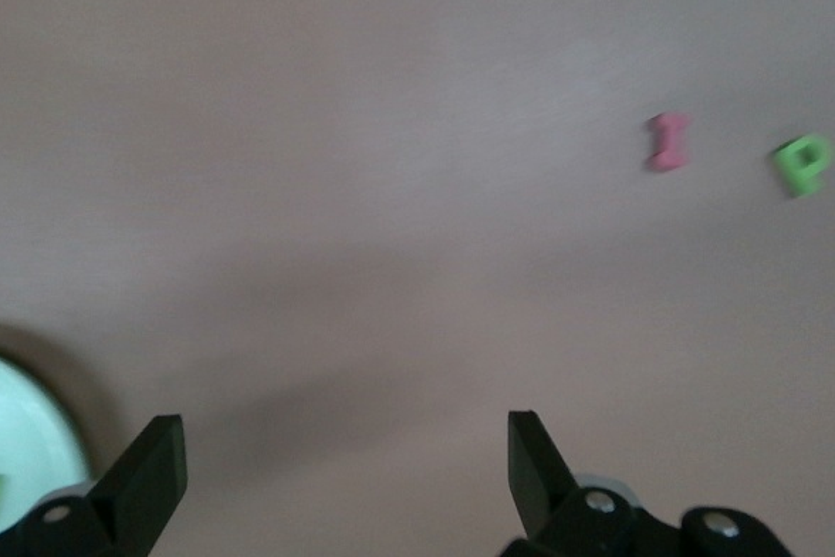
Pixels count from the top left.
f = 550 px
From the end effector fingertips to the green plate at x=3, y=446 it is 29 cm.
